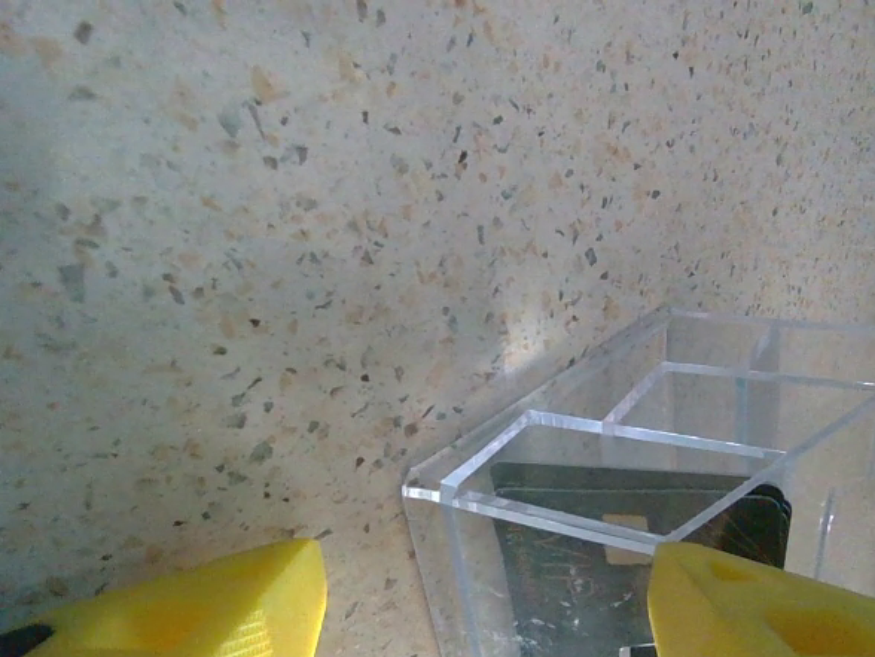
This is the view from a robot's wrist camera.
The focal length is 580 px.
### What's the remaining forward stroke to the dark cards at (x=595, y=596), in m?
0.011

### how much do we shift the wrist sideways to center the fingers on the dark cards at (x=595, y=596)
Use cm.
2.2 right

